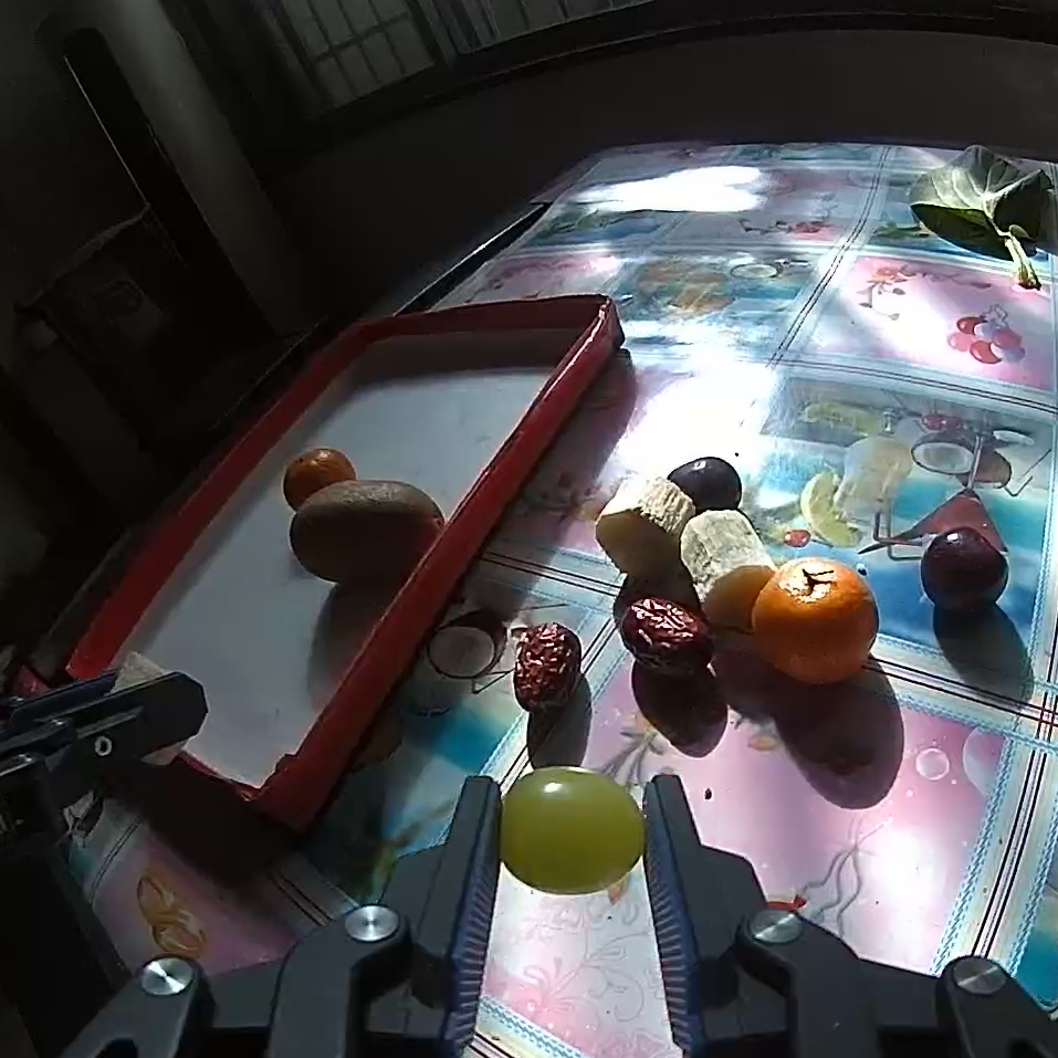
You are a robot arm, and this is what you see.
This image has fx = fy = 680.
If someone behind the camera can't find the green grape at pixel 572,829, should I say check to the left or right of the kiwi at pixel 363,531?
(A) left (B) right
(B) right
Would a gripper moving from the kiwi at pixel 363,531 to the orange at pixel 817,610 need to go leftward in the frame?
(A) yes (B) no
(B) no
Judging sizes from this photo as if everything were the same distance away, would you overestimate or underestimate the size of the green grape at pixel 572,829 relative to the orange at pixel 817,610?
(A) underestimate (B) overestimate
(B) overestimate
With only rightward moves allowed in the camera's view, which of the orange at pixel 817,610 or the green grape at pixel 572,829 should be moved to close the gap between them?
(A) the green grape (B) the orange
(A) the green grape
If this scene were split into depth-ordered layers for compositing, would the layer for the kiwi at pixel 363,531 sit above the layer for the green grape at pixel 572,829?
(A) no (B) yes
(A) no
